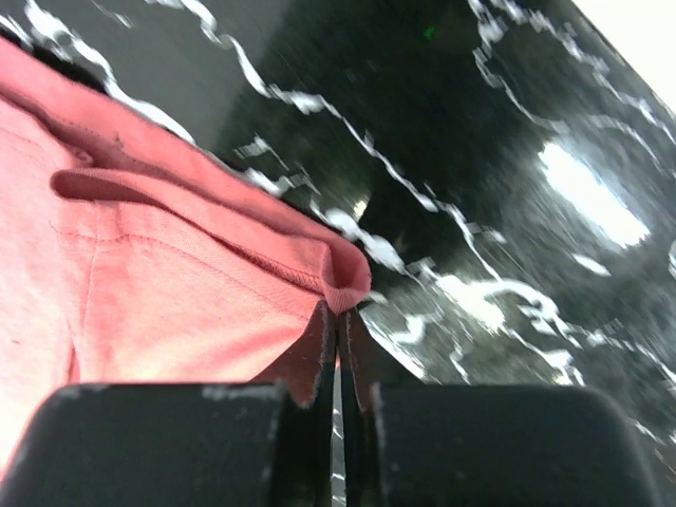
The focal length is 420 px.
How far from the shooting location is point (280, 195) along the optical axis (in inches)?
5.29

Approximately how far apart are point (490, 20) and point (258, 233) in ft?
0.295

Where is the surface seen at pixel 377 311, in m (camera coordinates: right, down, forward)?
(0.013, 0.019, 0.150)

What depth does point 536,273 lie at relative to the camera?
0.125 m

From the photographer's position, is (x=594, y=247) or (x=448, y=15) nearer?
(x=448, y=15)

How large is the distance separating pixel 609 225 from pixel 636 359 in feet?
0.170

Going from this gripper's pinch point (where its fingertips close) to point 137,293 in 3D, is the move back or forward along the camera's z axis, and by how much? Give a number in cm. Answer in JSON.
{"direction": "forward", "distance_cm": 2.0}

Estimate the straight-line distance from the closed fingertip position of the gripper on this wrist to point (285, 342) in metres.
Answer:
0.028

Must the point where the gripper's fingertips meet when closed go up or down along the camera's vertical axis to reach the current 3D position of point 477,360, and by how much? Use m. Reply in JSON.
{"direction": "down", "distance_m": 0.018}

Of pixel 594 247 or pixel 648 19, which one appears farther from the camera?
pixel 594 247

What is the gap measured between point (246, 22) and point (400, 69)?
0.139 ft

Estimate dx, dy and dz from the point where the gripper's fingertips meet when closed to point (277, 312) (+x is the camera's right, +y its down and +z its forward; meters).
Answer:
(-0.022, 0.001, 0.006)

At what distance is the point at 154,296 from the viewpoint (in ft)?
0.551

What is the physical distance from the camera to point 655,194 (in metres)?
0.104

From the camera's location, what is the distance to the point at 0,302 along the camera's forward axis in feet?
0.666

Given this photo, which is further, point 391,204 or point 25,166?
point 25,166

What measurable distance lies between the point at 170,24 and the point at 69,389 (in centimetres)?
11.2

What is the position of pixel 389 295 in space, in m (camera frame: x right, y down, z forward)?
(0.016, 0.013, 0.145)

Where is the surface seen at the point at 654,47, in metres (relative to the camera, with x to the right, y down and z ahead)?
(0.067, -0.045, 0.088)

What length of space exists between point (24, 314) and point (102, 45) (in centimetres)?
15.0

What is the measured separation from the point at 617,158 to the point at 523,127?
24mm

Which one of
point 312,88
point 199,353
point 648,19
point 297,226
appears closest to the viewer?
point 648,19

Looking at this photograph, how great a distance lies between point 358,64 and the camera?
0.106 metres

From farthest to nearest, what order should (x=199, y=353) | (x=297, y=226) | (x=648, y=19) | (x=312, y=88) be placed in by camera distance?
(x=199, y=353)
(x=297, y=226)
(x=312, y=88)
(x=648, y=19)

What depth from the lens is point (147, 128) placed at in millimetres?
133

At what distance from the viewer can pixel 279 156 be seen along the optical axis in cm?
12.7

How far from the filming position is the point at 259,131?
124 millimetres
